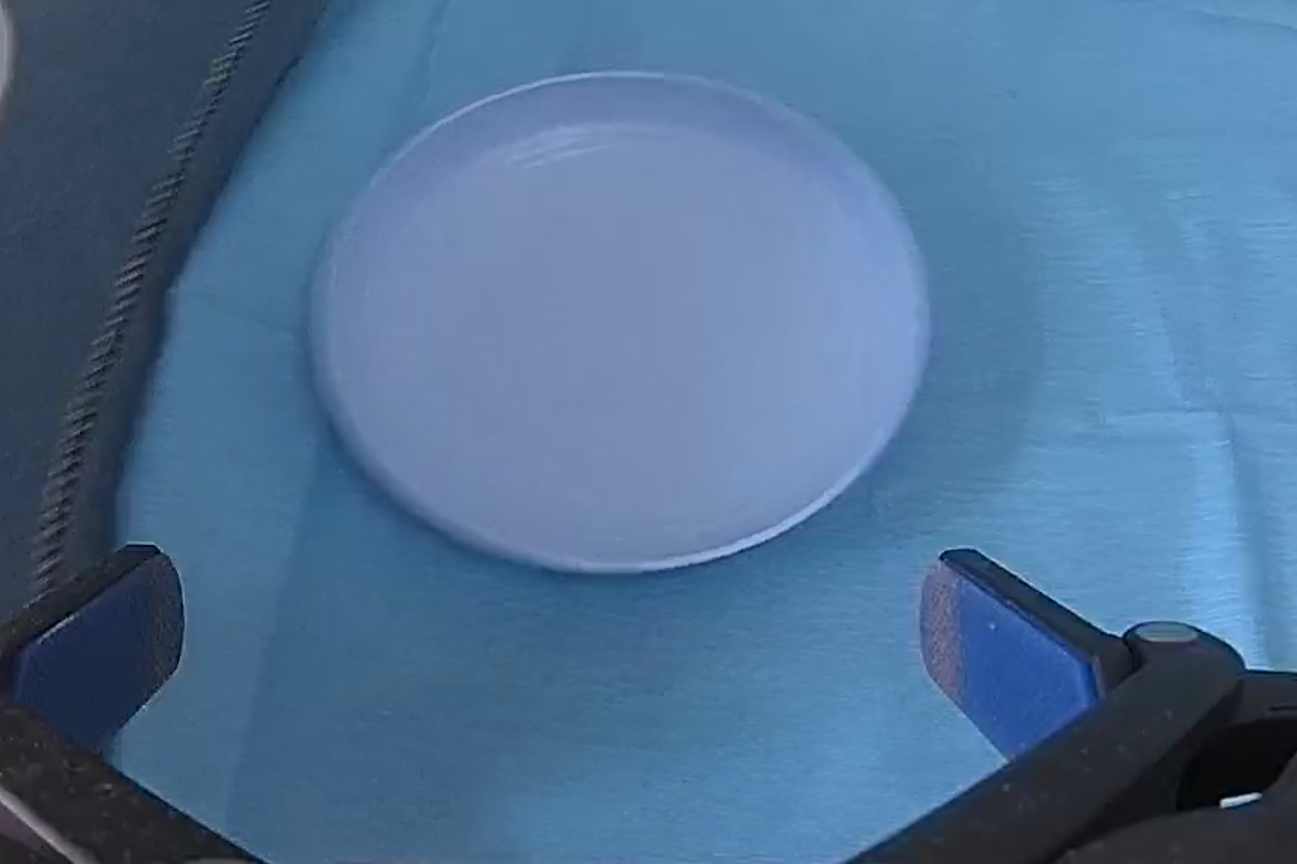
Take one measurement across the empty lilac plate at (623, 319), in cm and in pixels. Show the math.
Actual size ≈ 20.3 cm
Edges: (310, 324), (928, 324)
Size in the image = 928 − 310 = 618 px
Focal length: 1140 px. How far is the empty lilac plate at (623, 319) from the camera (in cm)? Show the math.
Depth = focal length × actual size / size in the image = 1140 × 20.3 / 618 = 37.4 cm
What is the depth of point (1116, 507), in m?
0.340
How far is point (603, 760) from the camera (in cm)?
30.7
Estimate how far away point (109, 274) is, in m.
0.357
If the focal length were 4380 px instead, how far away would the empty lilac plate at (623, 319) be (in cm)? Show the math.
Depth = focal length × actual size / size in the image = 4380 × 20.3 / 618 = 143.9 cm
